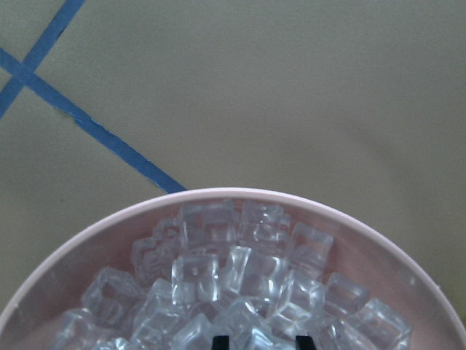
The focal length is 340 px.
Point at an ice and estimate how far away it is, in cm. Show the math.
Pixel: (113, 298)
Edge pixels: (88, 287), (138, 310)
Size in the image = sqrt((138 - 88)^2 + (310 - 287)^2) = 55 px
True size ≈ 2.7 cm
Distance = focal length * true size / size in the image = 340 * 2.7 / 55 = 16.7 cm
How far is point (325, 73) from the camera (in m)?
0.220
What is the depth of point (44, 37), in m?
0.218
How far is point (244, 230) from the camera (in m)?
0.161
